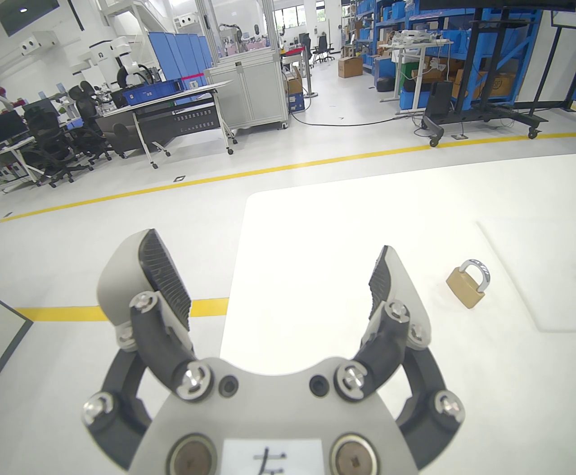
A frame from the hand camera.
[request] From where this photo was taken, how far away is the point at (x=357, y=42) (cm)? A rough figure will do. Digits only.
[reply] 508
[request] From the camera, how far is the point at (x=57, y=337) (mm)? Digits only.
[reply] 1154
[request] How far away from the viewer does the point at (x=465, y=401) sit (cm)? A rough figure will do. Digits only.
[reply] 20
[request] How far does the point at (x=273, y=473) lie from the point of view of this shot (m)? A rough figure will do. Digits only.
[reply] 0.05
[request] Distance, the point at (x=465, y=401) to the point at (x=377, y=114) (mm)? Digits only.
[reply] 3372
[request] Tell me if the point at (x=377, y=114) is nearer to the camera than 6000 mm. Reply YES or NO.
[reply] YES
